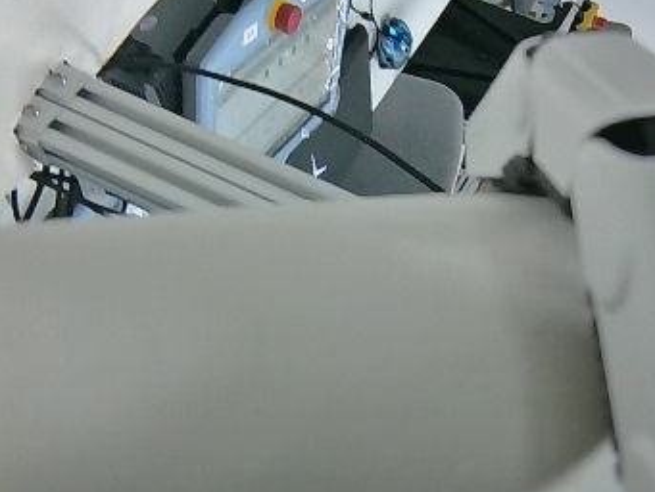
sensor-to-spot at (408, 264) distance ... 0.126 m
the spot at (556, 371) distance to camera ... 0.118 m
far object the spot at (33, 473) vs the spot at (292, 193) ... the spot at (292, 193)
